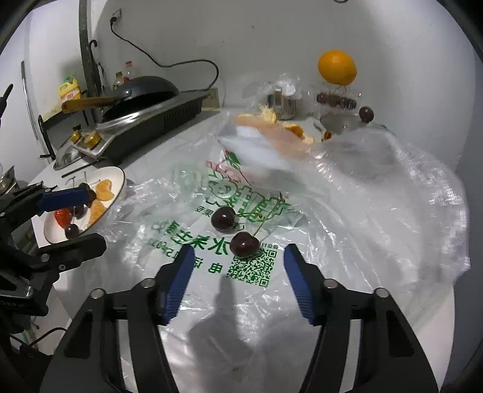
From the camera's view, which side of the whole orange at (336, 66) faces away from the dark cherry at (244, 245), left or right, so a sideways reach there won't hit the dark cherry at (244, 245)?

Right.

To decrease the gap between the dark cherry at (244, 245) and the whole orange at (336, 66) by moving only the dark cherry at (244, 245), do I sweep it left or right in the image?

Right.

